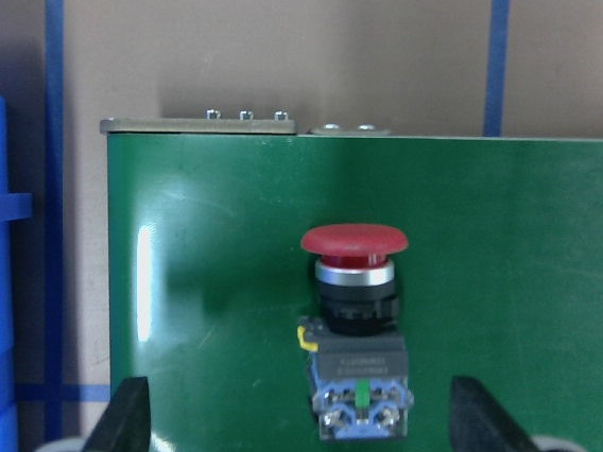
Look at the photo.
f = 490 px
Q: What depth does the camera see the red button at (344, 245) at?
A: 195 millimeters
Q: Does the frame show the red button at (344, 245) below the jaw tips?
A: no
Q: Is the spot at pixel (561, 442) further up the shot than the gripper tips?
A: no
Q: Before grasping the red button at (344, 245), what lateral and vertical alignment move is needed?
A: 18 millimeters to the right, 39 millimeters up
